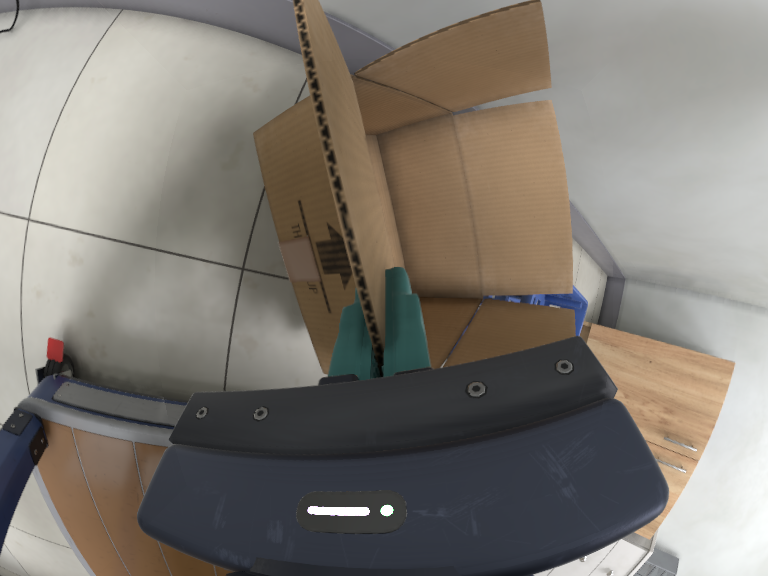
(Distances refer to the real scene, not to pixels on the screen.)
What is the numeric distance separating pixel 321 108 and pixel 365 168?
0.076m

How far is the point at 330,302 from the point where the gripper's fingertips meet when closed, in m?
0.157

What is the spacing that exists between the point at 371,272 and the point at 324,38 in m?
0.094

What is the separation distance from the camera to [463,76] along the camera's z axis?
9.14 inches

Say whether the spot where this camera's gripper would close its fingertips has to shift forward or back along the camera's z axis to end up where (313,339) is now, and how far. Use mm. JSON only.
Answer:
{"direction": "forward", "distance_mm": 191}

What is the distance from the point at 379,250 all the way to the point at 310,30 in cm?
9.9

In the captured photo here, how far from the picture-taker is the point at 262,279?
16.91 inches

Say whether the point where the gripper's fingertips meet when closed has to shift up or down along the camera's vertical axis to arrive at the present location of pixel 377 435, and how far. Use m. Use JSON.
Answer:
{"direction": "down", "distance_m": 0.030}

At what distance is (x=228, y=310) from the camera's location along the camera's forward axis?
40.7 cm

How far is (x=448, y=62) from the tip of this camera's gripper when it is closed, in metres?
0.205

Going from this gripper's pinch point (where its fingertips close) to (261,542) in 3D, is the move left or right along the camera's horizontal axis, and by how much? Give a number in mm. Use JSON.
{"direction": "left", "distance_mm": 22}

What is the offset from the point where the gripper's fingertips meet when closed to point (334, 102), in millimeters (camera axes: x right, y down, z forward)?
(-18, -62, -68)

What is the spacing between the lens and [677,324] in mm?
960

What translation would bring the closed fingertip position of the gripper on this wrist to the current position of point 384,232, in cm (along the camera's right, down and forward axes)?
(0.0, -3.6, 3.8)

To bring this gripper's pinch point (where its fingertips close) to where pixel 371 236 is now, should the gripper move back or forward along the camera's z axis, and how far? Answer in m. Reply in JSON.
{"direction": "back", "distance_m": 0.035}

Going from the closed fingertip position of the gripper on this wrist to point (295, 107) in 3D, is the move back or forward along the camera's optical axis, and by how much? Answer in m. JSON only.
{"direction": "forward", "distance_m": 0.074}

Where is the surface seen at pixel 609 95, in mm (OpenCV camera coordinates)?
(335, -286, 274)

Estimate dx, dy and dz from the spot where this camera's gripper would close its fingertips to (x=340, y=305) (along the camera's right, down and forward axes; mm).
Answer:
(-45, 18, 140)

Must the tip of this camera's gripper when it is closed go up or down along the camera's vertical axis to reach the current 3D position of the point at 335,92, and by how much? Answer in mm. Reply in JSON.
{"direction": "up", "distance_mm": 71}

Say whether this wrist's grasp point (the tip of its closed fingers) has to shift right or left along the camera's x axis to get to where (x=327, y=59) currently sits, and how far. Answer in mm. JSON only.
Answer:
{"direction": "left", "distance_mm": 21}
